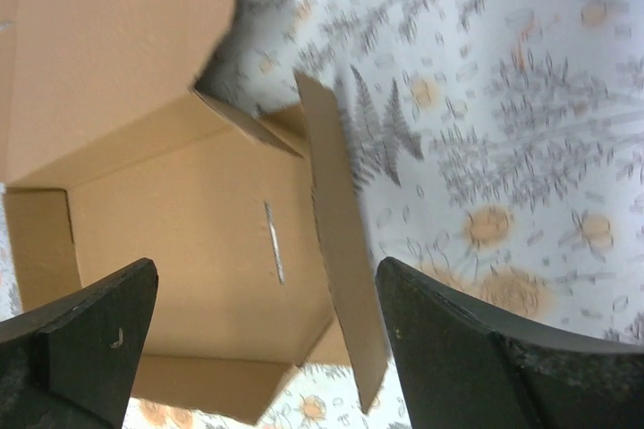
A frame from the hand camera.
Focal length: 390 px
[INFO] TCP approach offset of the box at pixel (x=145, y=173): 170 millimetres.
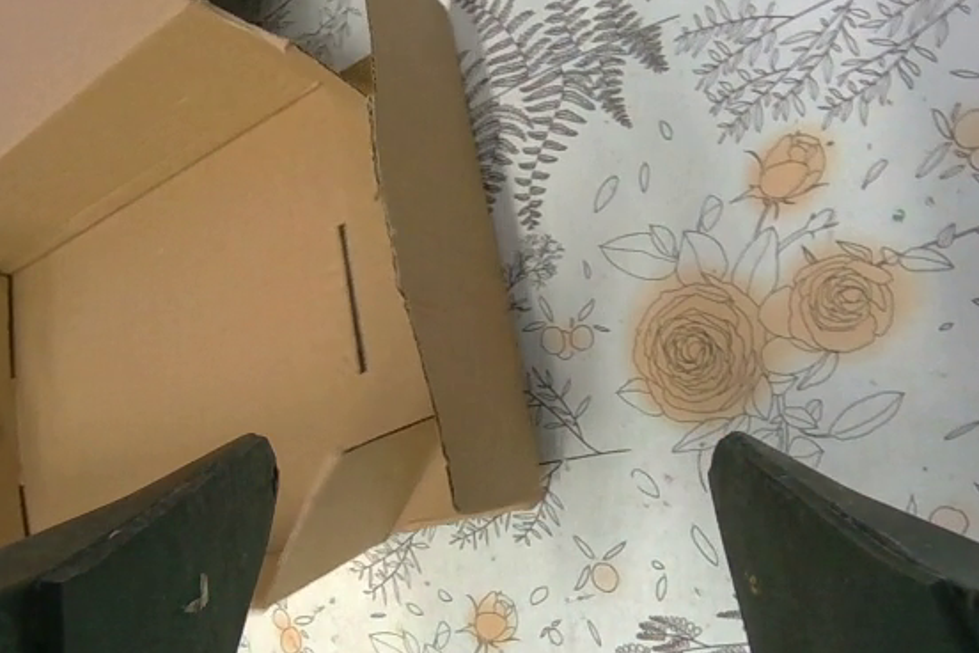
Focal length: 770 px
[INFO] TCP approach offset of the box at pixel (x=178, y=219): 194 millimetres.
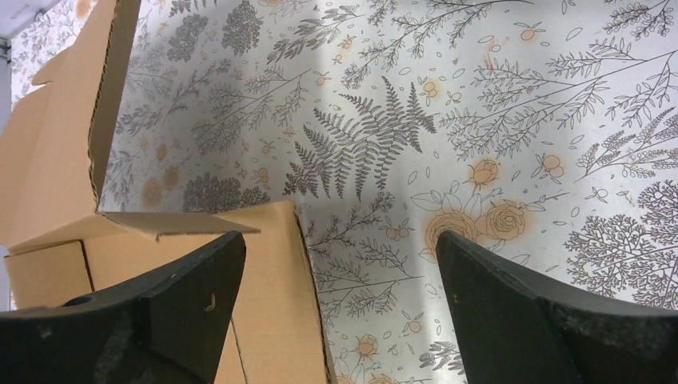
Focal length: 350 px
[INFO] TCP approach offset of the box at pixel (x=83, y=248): 99 millimetres.
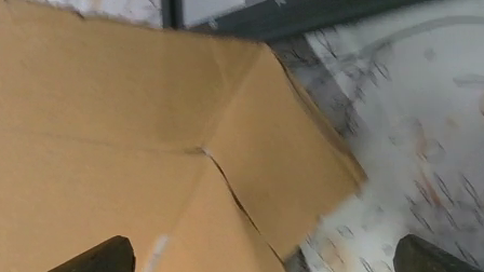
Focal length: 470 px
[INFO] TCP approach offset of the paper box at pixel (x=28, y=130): 37 millimetres.
